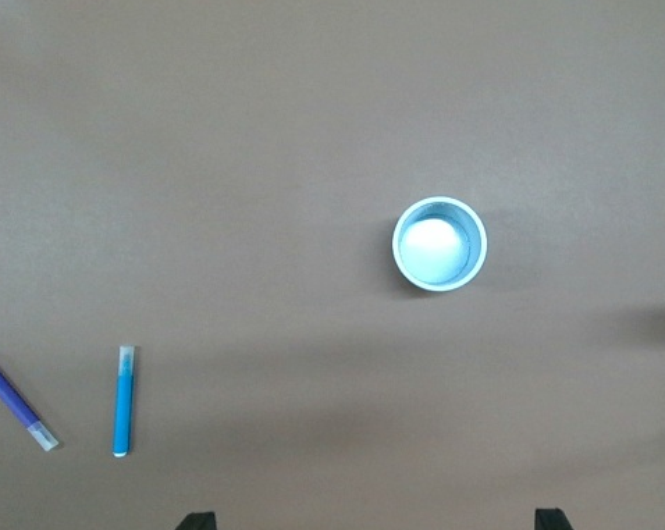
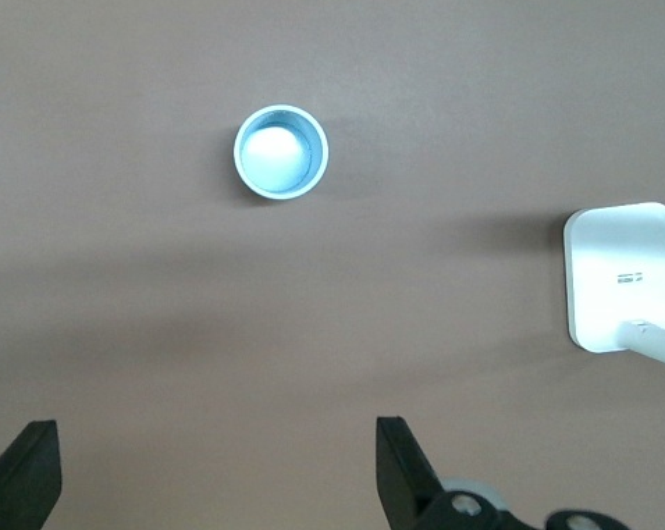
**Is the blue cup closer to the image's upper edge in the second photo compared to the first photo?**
yes

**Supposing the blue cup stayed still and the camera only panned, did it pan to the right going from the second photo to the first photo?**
no

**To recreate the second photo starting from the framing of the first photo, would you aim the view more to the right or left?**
right

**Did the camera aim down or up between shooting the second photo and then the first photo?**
up

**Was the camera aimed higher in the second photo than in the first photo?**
no

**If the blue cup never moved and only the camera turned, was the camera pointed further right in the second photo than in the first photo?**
yes

